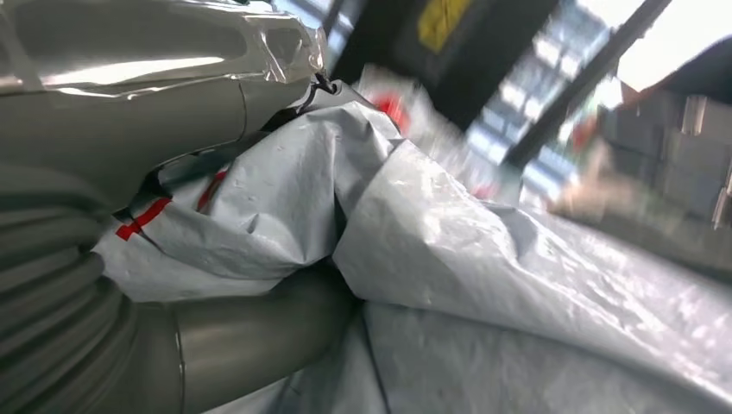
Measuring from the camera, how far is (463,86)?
332 mm

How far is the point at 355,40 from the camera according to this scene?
347mm

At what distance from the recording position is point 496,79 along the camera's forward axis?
1.049 ft

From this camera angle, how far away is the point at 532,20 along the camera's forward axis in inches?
11.46

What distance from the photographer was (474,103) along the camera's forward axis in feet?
1.099

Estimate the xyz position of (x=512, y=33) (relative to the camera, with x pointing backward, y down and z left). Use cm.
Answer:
(-30.0, -14.4, -11.7)

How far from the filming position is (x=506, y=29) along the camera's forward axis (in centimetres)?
30.0

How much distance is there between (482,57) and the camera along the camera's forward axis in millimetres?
315

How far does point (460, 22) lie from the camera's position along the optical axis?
0.309 m

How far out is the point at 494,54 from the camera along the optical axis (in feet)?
1.021
